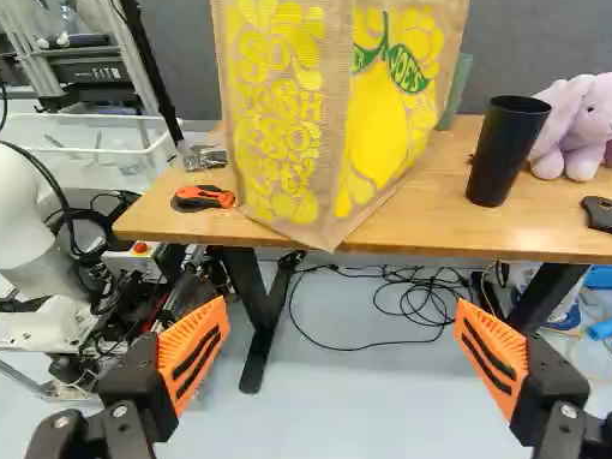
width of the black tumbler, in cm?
8.0 centimetres.
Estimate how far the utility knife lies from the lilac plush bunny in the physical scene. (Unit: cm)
70.5 centimetres.
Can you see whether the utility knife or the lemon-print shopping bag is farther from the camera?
The utility knife.
